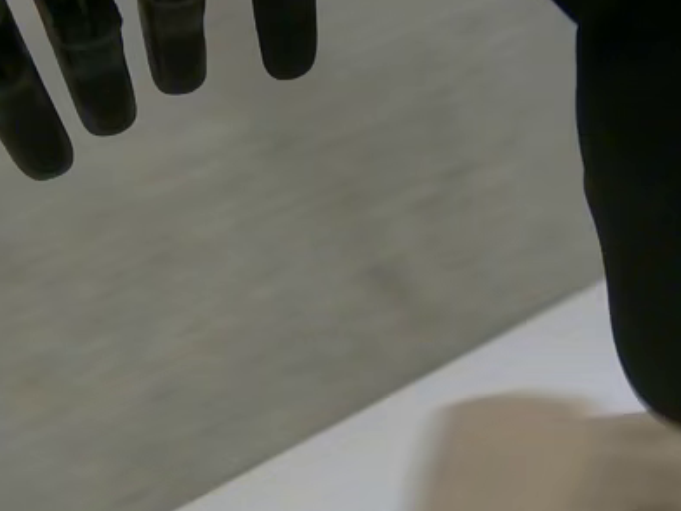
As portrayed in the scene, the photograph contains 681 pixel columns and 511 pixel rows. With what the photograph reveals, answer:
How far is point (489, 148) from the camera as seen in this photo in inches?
26.67

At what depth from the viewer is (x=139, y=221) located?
1.896 ft

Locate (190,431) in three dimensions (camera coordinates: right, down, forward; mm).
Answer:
(-134, 157, 591)

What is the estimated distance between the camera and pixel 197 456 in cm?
59.3

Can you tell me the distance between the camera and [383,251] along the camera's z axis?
2.118 feet

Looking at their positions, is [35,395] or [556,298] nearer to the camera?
[35,395]

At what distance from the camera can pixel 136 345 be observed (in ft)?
1.89

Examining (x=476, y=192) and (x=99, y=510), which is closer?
(x=99, y=510)

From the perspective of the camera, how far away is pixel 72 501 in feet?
1.84

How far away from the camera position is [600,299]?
679 millimetres

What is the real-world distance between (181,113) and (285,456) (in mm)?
316

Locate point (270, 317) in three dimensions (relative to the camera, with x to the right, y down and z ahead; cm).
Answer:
(-6.4, 5.6, 61.3)

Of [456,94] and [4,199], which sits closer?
[4,199]

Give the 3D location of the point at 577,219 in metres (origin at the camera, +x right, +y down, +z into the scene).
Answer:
(0.239, -0.035, 0.708)

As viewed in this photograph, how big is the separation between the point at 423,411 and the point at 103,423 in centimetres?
27.9

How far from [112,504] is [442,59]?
1.656 feet

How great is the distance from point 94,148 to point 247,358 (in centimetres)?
22.2

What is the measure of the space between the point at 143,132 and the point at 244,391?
0.792ft

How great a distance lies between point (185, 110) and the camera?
0.59m

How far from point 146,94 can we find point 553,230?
1.344 ft

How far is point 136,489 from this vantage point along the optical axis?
0.58m
